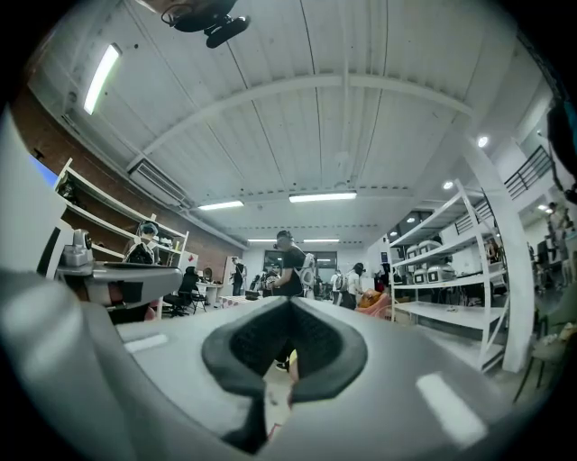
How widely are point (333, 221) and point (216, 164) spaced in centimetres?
324.6

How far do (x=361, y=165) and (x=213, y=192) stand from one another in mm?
3149

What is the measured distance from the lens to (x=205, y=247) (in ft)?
13.971

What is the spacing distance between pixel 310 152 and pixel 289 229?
9.767 feet

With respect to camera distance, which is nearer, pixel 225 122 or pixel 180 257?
pixel 225 122

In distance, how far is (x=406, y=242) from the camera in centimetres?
219.1

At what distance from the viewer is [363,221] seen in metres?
3.740

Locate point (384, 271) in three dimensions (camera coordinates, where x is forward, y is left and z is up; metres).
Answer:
(4.660, -3.824, -1.699)

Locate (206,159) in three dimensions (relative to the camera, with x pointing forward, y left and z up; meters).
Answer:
(2.013, 1.465, 1.226)

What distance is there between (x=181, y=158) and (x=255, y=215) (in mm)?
2363

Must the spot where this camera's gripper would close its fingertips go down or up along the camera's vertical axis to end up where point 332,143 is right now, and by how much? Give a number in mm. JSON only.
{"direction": "up", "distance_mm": 1272}

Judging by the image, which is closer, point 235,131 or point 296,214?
point 235,131

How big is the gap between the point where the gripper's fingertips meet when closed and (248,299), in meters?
2.119

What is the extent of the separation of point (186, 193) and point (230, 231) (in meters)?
2.412

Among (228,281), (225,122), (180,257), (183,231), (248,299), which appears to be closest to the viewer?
(225,122)

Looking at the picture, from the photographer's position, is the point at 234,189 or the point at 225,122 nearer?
the point at 225,122

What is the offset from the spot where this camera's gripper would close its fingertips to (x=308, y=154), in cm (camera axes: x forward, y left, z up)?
(180.2, -30.6, 120.2)

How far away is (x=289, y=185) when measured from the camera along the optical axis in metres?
2.634

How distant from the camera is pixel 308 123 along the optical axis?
145.5cm

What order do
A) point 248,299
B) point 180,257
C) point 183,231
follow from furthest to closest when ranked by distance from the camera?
1. point 183,231
2. point 180,257
3. point 248,299

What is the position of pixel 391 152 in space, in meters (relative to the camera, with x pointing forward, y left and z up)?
(1.617, -1.569, 1.178)

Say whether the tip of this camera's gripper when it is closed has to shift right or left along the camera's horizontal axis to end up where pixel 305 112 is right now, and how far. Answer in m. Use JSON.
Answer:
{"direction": "right", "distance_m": 0.197}

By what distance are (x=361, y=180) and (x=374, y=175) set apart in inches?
9.94

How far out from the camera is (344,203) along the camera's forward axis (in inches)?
118.06

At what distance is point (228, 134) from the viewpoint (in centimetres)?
160.4

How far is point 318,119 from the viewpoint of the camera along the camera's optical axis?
4.535 ft

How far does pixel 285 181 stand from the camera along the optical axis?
98.96 inches
